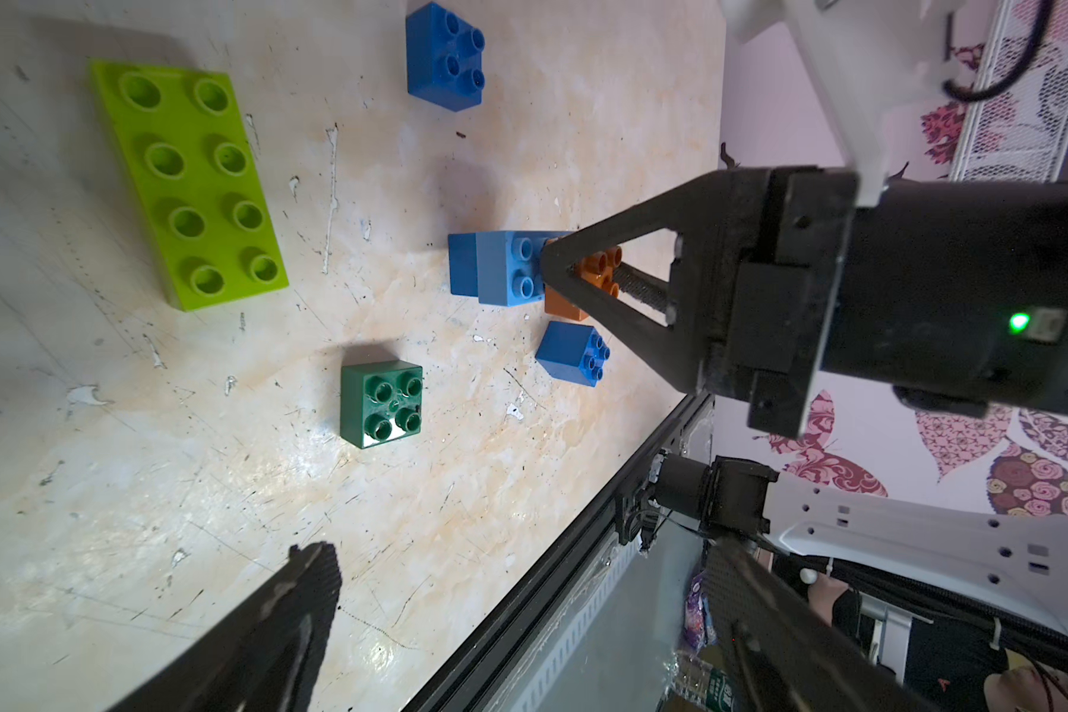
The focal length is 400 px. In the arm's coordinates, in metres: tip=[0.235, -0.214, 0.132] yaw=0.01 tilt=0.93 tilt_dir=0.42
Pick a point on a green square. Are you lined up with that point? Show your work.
Green square: at (379, 416)
Spot straight below the gripper: (299, 442)
Gap right in the image ≈ 0.026 m
Gap up in the image ≈ 0.008 m
Image right, in the arm's axes = (cos(yaw), sin(yaw)) = (cos(0.01), sin(0.01)) = (1.000, 0.010)
Image up, in the arm's axes = (-sin(yaw), cos(yaw)) = (-0.010, 1.000)
Move = gap right × image right + gap up × image up = 0.026 × (1.000, 0.010) + 0.008 × (-0.010, 1.000) = (0.026, 0.008) m
Goal = tip + move = (0.235, -0.214) + (0.026, 0.008) = (0.261, -0.206) m
Distance to move = √(0.026² + 0.008²) = 0.027 m
Lined up (within 0.02 m)? 0.027 ≥ 0.02, so no
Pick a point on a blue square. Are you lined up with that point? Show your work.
Blue square: at (443, 41)
Spot straight below the gripper: (299, 442)
Gap right in the image ≈ 0.065 m
Gap up in the image ≈ 0.163 m
Image right, in the arm's axes = (cos(yaw), sin(yaw)) = (cos(0.01), sin(0.01)) = (1.000, 0.010)
Image up, in the arm's axes = (-sin(yaw), cos(yaw)) = (-0.010, 1.000)
Move = gap right × image right + gap up × image up = 0.065 × (1.000, 0.010) + 0.163 × (-0.010, 1.000) = (0.063, 0.164) m
Goal = tip + move = (0.235, -0.214) + (0.063, 0.164) = (0.298, -0.050) m
Distance to move = √(0.063² + 0.164²) = 0.176 m
Lined up (within 0.02 m)? 0.176 ≥ 0.02, so no
